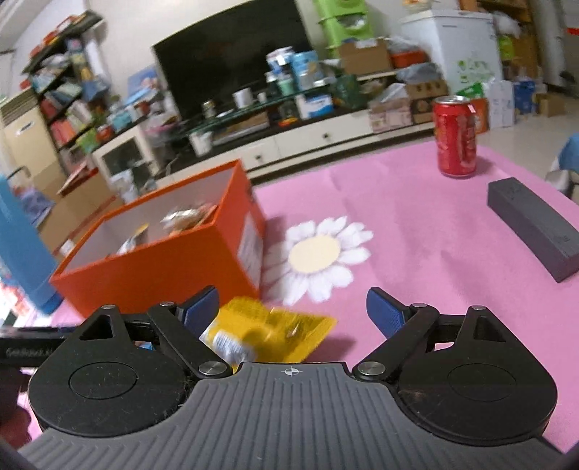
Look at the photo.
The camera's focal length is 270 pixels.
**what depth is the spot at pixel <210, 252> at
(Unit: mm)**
Looking through the camera, the spot at pixel <210, 252> is about 230 mm away.

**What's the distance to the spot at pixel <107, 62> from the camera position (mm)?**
In this image, the depth of the spot at pixel <107, 62> is roughly 1582 mm.

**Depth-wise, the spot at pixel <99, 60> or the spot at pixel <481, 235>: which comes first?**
Of the spot at pixel <99, 60> and the spot at pixel <481, 235>, the shallower in depth is the spot at pixel <481, 235>.

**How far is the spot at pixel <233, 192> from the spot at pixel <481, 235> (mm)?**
The segment joining the spot at pixel <233, 192> and the spot at pixel <481, 235> has a length of 275 mm.

